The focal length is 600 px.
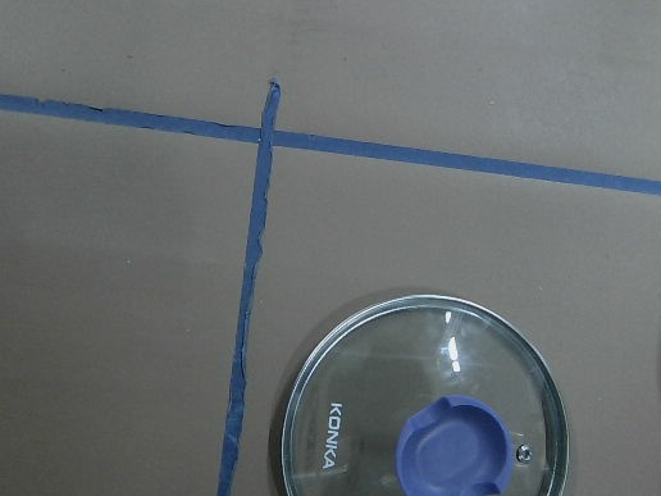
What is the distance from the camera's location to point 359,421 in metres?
0.35

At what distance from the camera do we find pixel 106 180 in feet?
1.18

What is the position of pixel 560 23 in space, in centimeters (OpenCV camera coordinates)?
(16.0, -15.6, 40.8)

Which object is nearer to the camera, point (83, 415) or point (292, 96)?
point (83, 415)

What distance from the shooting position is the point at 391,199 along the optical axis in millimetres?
377

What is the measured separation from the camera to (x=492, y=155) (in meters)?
0.39

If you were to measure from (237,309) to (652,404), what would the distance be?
0.888 ft

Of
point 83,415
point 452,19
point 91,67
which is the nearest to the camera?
point 83,415

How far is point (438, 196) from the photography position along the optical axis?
38.0 centimetres

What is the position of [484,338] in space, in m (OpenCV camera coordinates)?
(0.095, 0.056, 0.363)

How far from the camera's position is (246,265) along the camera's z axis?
36.1 centimetres

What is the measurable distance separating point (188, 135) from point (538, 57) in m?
0.24

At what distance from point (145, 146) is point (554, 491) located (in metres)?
0.32

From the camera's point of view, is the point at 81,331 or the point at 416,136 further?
the point at 416,136

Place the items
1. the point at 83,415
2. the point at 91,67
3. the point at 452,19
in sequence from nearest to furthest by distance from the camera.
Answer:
1. the point at 83,415
2. the point at 91,67
3. the point at 452,19

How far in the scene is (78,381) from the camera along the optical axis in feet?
1.12

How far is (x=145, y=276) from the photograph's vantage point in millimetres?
354

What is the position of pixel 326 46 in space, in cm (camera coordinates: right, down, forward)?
(-0.3, -13.0, 38.7)

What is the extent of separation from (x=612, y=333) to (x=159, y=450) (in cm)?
28.8

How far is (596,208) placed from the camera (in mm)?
391

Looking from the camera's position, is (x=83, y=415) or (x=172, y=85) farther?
(x=172, y=85)

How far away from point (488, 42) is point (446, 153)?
0.09m

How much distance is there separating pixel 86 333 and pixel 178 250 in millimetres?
69
